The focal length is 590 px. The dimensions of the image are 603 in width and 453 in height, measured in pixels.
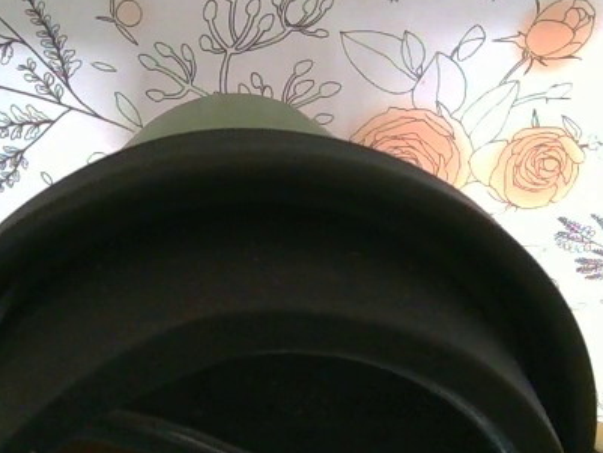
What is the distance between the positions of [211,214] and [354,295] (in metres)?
0.020

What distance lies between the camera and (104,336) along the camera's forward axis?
58 mm

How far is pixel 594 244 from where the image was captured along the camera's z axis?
19.8cm

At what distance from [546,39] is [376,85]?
48mm

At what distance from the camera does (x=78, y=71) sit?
155 millimetres

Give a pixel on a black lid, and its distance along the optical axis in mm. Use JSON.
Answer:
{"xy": [236, 315], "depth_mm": 57}

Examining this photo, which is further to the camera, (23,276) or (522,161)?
(522,161)

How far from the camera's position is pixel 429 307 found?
6.7 centimetres

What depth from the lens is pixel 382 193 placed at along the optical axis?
2.83 inches

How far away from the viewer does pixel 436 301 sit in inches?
2.72

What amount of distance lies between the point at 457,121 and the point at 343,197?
11.4 cm

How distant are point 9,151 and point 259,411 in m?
0.124

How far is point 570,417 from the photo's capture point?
0.276ft

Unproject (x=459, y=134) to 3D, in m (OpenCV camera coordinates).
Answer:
(0.046, -0.027, 0.177)

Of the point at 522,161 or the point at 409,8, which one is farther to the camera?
the point at 522,161

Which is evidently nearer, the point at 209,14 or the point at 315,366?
the point at 315,366

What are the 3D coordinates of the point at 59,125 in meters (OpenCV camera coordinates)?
(-0.068, -0.028, 0.160)

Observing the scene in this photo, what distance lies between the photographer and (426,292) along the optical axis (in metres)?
0.069
